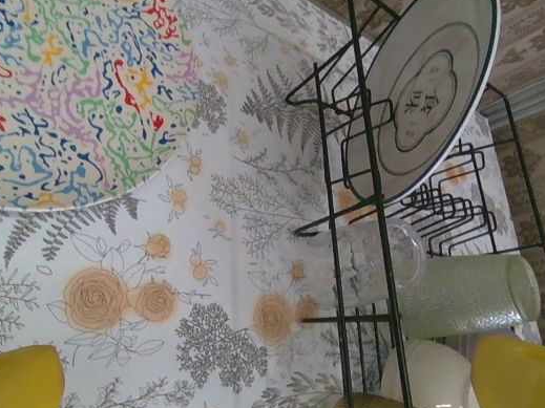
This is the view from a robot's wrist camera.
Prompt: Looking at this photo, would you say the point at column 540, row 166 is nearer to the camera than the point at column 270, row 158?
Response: No

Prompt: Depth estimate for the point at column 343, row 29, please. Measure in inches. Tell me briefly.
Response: It's roughly 22.2 in from the lens.

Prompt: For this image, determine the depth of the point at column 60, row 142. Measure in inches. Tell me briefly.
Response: Estimated at 10.0 in.

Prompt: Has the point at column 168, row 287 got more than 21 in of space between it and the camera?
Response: No

